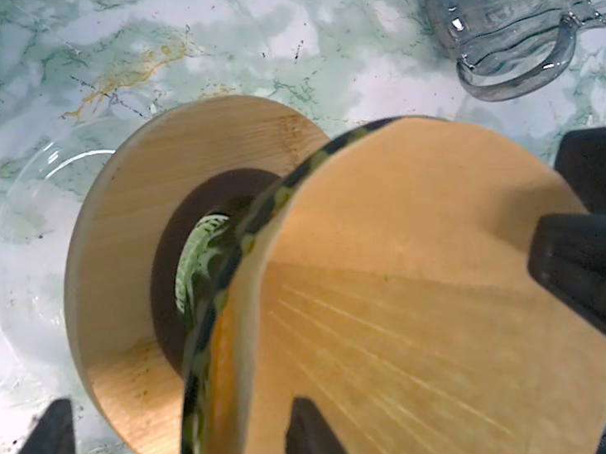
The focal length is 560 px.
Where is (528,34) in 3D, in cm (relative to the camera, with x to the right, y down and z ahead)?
(12.9, -10.9, 35.2)

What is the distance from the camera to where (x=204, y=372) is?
0.289ft

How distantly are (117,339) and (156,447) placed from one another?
2.9 centimetres

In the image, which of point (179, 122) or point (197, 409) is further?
point (179, 122)

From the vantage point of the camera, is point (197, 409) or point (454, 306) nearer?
point (197, 409)

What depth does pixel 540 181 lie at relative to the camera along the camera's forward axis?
0.420ft

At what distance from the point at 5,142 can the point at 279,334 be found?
0.500 feet

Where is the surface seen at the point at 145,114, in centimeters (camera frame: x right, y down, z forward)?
(-7.8, -5.3, 26.6)

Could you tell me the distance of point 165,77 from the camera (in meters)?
0.271

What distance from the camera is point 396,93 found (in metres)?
0.379

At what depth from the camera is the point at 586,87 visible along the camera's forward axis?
0.523 meters

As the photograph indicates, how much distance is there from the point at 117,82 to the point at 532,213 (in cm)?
19.2

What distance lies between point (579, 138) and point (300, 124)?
0.070 metres

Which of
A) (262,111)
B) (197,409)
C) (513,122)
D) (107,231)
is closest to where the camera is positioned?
(197,409)

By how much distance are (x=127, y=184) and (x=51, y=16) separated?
5.54 inches

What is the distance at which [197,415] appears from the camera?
3.45 inches

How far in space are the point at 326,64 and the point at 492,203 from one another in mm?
226

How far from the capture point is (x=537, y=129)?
1.569 ft

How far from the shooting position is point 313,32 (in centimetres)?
33.1

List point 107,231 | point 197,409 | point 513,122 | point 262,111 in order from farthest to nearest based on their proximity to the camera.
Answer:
point 513,122
point 262,111
point 107,231
point 197,409

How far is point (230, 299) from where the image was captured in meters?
0.091

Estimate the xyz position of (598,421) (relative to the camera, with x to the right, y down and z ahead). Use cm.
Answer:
(5.9, 3.6, 14.5)

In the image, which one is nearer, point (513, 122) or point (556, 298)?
point (556, 298)
